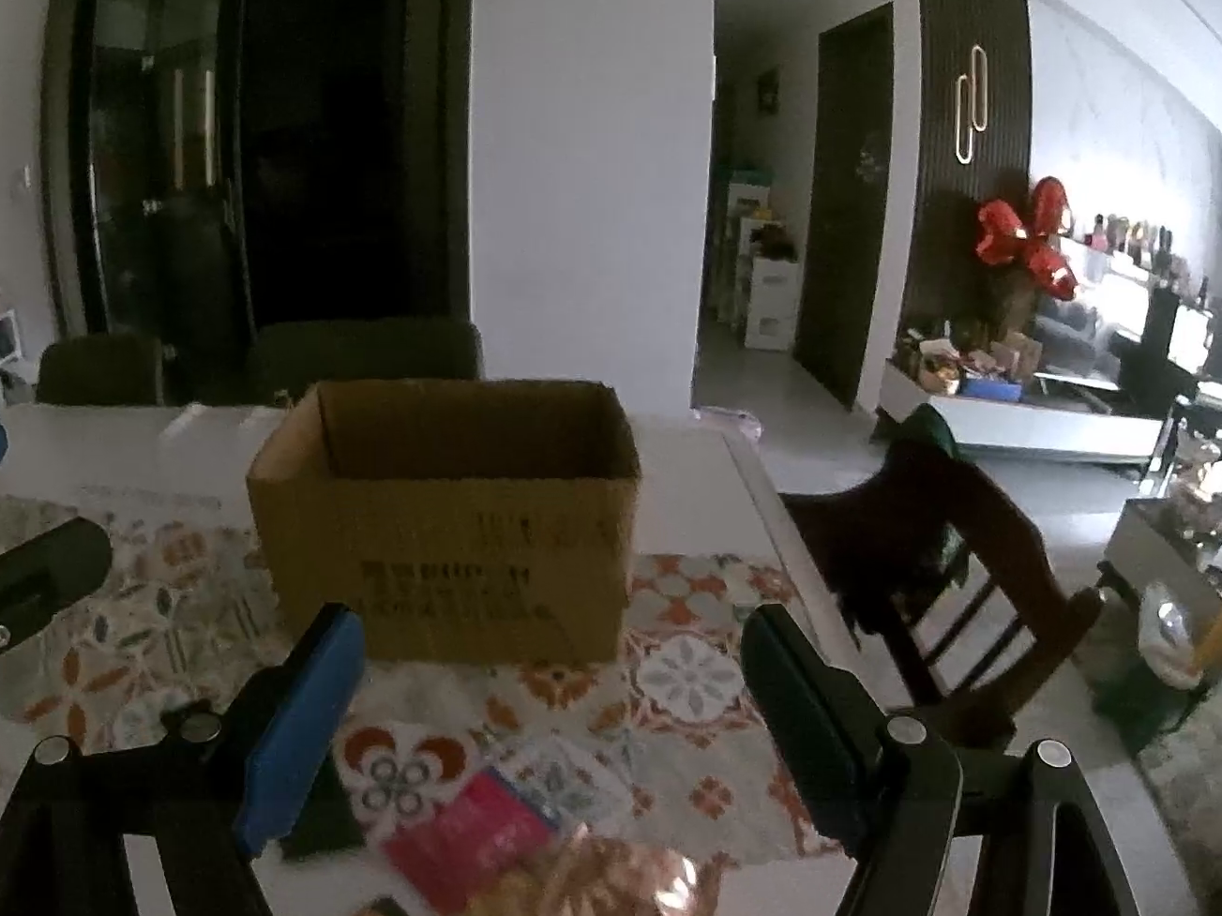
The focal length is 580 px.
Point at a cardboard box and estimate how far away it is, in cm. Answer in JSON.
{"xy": [469, 516], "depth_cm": 31.0}
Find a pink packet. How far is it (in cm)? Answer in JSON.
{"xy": [453, 854], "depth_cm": 22.9}
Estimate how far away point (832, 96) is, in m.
2.56
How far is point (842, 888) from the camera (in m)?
0.21
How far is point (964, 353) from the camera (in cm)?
192.7
